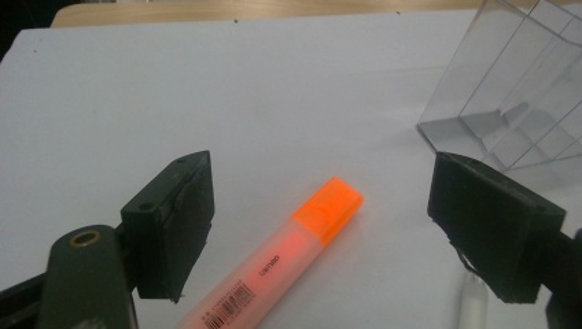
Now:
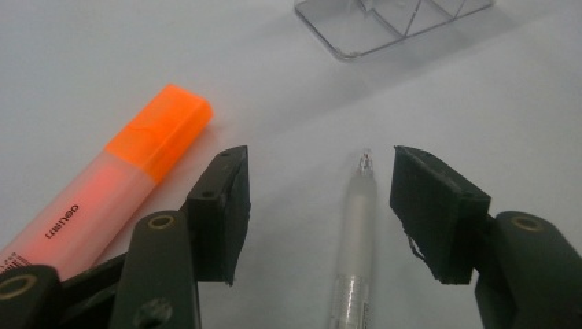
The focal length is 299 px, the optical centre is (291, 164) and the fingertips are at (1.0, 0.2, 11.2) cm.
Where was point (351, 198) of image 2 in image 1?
[465, 300]
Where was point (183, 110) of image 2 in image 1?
[345, 198]
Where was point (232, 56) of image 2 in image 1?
[369, 157]
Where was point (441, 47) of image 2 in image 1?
[539, 183]
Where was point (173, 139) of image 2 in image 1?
[339, 219]
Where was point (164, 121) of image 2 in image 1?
[332, 204]
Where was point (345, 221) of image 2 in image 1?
[460, 316]
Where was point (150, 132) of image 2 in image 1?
[323, 211]
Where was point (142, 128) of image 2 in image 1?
[317, 207]
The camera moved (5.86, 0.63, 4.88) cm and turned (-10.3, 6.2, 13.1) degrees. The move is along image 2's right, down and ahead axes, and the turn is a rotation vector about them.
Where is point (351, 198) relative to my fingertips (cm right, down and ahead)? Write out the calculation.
In image 1: (465, 300)
Lens distortion: small
With the camera's turn undone = (465, 300) rotated by (10.3, -6.2, -13.1) degrees = (434, 200)
Parallax in x = 434 − 351 = 83 px
Pixels from centre = 434 − 291 = 143 px
Depth = (focal length × move right − pixels from centre × move ahead) ÷ parallax = (299 × 5.86 − 143 × 4.88) ÷ 83 = (1752.14 − 697.84) ÷ 83 = 1054.3 ÷ 83 = 12.7 cm
Right of the camera = (x − centre x) × depth ÷ focal length = (351 − 291) × 12.7 ÷ 299 = 2.5 cm
Down from the camera = (y − centre y) × depth ÷ focal length = (198 − 164) × 12.7 ÷ 299 = 1.4 cm
Offset = (right, down, depth) − fingertips = (2.5, 1.4, 12.7) − (1.0, 0.2, 11.2) = (1.5, 1.2, 1.5) cm
Between the fingers? maybe
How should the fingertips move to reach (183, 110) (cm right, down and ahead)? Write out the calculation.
In image 1: (345, 198)
Lens distortion: small
With the camera's turn undone = (345, 198) rotated by (10.3, -6.2, -13.1) degrees = (312, 135)
Parallax in x = 312 − 183 = 129 px
Pixels from centre = 312 − 291 = 21 px
Depth = (focal length × move right − pixels from centre × move ahead) ÷ parallax = (299 × 5.86 − 21 × 4.88) ÷ 129 = (1752.14 − 102.48) ÷ 129 = 1649.66 ÷ 129 = 12.8 cm
Right of the camera = (x − centre x) × depth ÷ focal length = (183 − 291) × 12.8 ÷ 299 = -4.6 cm
Down from the camera = (y − centre y) × depth ÷ focal length = (110 − 164) × 12.8 ÷ 299 = -2.3 cm
Offset = (right, down, depth) − fingertips = (-4.6, -2.3, 12.8) − (1.0, 0.2, 11.2) = (-5.6, -2.5, 1.6) cm
Between the fingers? no
